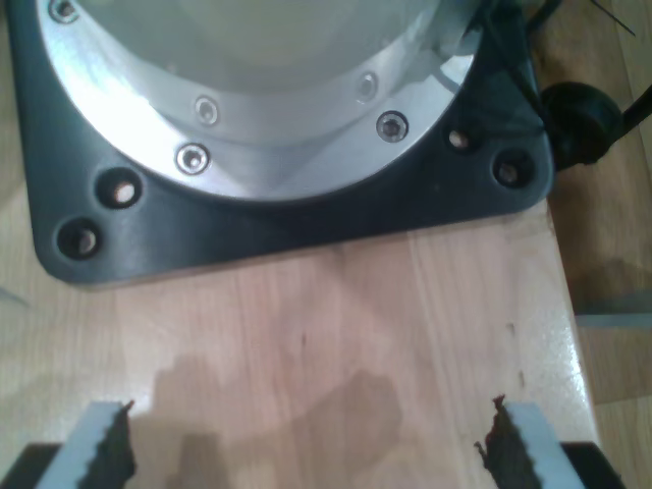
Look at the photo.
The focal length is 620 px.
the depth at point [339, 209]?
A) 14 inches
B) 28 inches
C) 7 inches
C)
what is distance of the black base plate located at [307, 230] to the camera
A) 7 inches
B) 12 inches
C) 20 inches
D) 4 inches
A)
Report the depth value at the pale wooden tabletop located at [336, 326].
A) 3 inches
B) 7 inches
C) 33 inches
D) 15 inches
B)
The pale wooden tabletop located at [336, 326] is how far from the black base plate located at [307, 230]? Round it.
1 inch.
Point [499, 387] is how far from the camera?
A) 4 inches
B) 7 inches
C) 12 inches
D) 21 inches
B)
